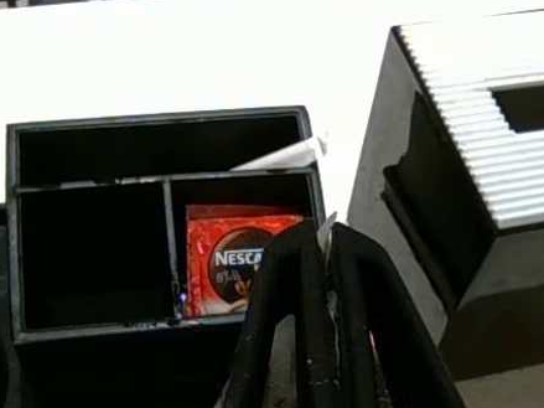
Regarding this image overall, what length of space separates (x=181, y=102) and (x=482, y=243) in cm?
28.5

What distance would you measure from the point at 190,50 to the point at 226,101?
5.6 centimetres

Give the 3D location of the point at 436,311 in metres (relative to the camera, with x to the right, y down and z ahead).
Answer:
(0.083, 0.055, 0.405)

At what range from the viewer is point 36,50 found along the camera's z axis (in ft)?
1.943

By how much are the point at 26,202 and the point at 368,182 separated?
0.631 ft

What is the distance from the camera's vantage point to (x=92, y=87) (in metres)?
0.574

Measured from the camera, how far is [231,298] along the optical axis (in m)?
0.431

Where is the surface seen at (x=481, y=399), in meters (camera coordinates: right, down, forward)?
(0.119, 0.111, 0.451)

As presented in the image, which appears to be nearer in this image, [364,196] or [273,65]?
[364,196]

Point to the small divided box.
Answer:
[156,232]

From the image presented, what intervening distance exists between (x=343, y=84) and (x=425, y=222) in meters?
0.217

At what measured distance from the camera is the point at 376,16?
64.9cm

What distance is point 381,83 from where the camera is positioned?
43.3cm

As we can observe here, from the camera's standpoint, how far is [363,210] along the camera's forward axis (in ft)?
1.613

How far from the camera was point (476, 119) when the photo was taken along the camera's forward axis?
37.2cm

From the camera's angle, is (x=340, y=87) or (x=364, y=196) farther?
(x=340, y=87)

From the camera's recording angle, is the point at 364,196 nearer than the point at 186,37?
Yes

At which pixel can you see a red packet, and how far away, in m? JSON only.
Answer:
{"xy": [236, 259], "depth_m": 0.437}

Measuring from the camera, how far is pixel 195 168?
46.4cm
